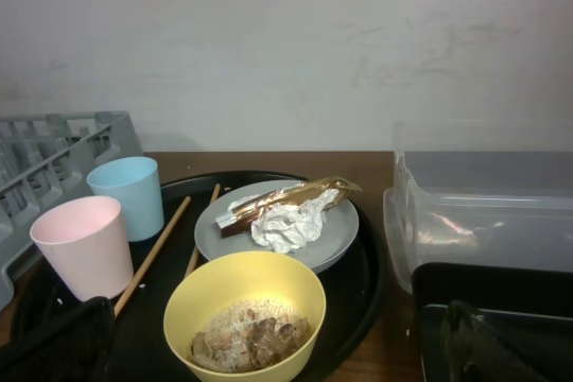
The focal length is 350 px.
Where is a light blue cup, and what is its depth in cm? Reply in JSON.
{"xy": [143, 211], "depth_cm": 40.0}
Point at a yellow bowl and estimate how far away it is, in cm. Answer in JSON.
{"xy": [247, 275], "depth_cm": 30.7}
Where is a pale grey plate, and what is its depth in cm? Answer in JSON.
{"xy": [323, 253], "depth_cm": 36.9}
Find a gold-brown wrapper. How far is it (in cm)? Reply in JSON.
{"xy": [235, 222], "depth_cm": 39.5}
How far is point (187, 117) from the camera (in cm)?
64.3
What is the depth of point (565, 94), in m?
0.528
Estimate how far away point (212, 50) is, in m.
0.580
